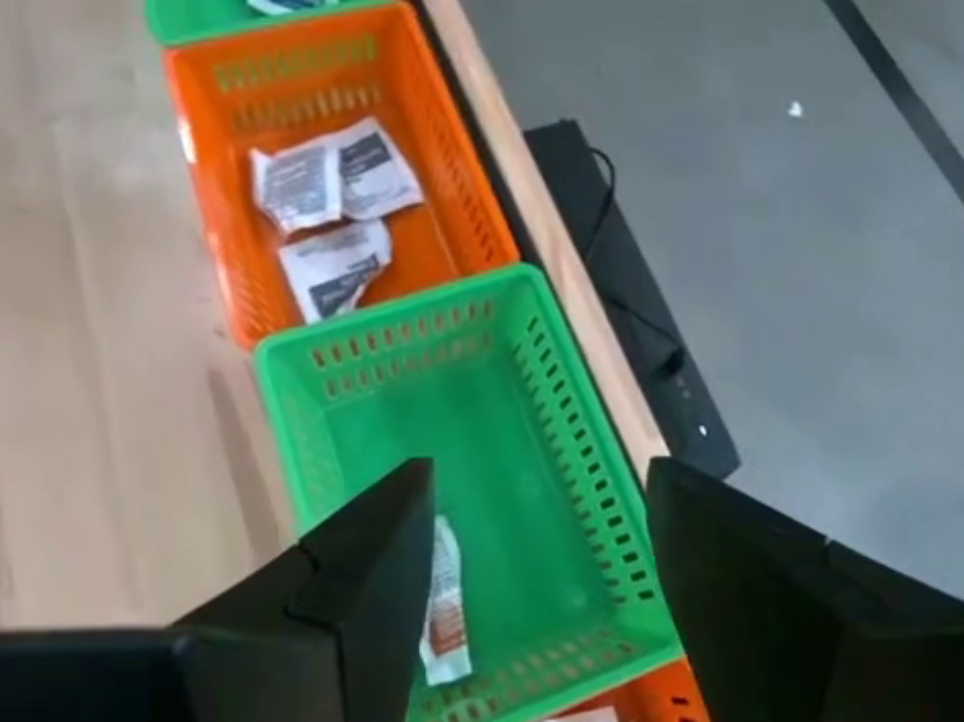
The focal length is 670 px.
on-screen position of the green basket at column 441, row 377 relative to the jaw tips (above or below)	above
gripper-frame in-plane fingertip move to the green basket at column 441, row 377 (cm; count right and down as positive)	[-3.2, 5.3]
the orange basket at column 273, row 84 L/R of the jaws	left
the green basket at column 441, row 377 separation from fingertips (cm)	19.3
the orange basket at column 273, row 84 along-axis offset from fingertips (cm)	24.7
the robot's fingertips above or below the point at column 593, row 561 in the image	above
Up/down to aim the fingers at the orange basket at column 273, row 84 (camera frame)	up
